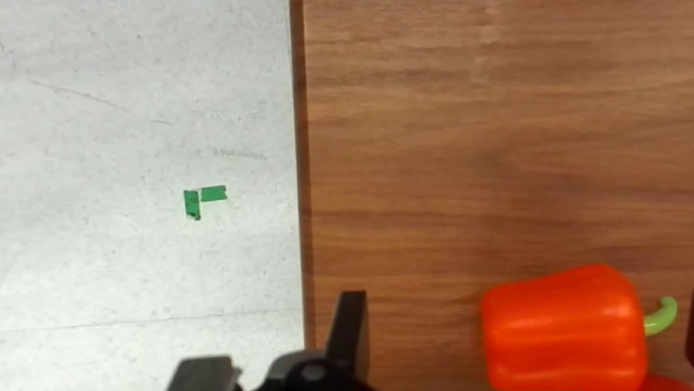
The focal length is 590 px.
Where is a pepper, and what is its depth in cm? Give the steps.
Position in the image: (566, 326)
Endpoints: (482, 327), (659, 331)
Size in pixels = √((659 - 482)² + (331 - 327)²) = 177 px
True size ≈ 6.7 cm
Distance = focal length · true size / size in pixels = 590 · 6.7 / 177 = 22.3 cm
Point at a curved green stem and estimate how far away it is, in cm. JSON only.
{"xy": [659, 320], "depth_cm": 21.9}
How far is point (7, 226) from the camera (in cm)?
94.9
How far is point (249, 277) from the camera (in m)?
0.963
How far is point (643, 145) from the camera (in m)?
0.239
